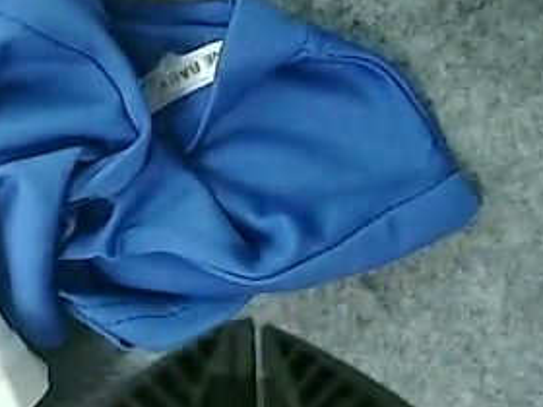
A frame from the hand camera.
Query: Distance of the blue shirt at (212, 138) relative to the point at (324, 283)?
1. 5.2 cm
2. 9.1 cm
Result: 1
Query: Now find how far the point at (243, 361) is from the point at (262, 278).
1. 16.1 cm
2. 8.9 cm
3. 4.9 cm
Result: 2
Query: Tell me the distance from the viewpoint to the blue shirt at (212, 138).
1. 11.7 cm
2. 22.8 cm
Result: 2
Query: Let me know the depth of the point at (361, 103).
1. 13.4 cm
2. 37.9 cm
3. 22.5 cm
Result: 3
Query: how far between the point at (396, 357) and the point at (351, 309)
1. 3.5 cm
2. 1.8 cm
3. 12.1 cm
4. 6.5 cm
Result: 2
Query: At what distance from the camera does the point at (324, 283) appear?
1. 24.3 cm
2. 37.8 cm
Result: 1
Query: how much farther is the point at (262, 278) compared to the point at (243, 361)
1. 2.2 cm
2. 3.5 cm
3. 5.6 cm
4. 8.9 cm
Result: 4
